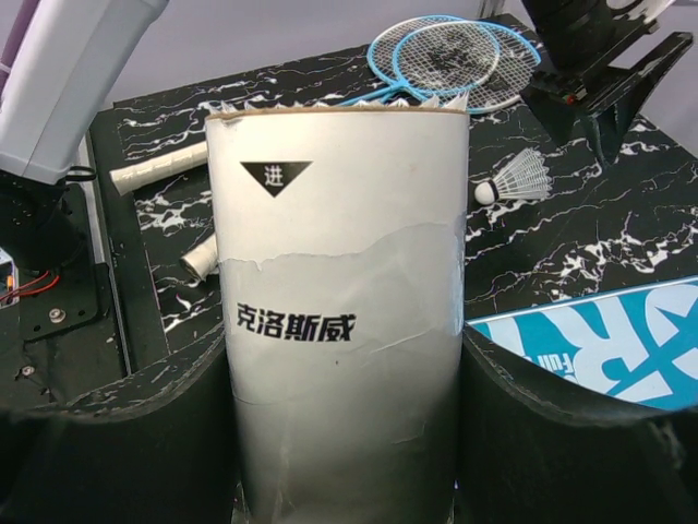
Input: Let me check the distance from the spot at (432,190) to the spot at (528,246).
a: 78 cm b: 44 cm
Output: b
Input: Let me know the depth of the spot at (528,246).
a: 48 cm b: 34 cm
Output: a
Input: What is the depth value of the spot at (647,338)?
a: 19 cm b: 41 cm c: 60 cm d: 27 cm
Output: b
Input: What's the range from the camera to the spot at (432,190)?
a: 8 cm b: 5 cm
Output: a
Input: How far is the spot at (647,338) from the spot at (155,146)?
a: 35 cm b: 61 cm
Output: b
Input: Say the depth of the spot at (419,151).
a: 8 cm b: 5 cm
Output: a
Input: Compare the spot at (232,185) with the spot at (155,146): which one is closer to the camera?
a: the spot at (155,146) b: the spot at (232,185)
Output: b
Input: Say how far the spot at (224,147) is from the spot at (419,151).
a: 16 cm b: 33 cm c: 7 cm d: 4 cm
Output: d
